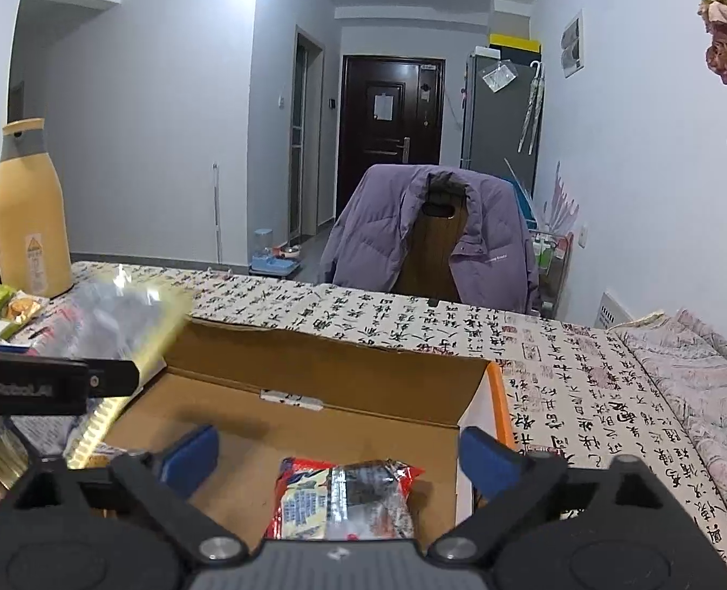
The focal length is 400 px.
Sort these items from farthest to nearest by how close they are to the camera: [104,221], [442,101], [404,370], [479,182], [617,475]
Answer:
1. [442,101]
2. [104,221]
3. [479,182]
4. [404,370]
5. [617,475]

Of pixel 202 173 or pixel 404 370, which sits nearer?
pixel 404 370

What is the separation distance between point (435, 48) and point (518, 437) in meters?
4.679

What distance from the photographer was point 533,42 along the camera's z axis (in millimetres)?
2425

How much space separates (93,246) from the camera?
9.784 ft

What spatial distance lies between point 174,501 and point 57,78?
423.5 centimetres

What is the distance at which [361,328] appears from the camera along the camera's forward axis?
492mm

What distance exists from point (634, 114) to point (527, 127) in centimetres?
159.5

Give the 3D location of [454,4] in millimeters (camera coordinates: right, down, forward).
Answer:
(981, -3069, 3310)

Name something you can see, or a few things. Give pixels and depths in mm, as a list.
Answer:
- red snack packet (347, 502): 182 mm

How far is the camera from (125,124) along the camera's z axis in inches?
101.31

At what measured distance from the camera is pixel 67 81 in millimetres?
2493

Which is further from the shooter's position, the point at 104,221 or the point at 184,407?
the point at 104,221

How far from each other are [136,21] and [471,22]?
3.292 m

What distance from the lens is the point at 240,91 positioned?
239.4cm

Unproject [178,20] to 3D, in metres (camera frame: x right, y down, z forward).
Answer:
(-1.311, -2.100, 2.235)

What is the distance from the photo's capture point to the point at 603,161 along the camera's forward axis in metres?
1.396

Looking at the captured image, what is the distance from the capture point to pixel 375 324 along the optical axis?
50.4cm
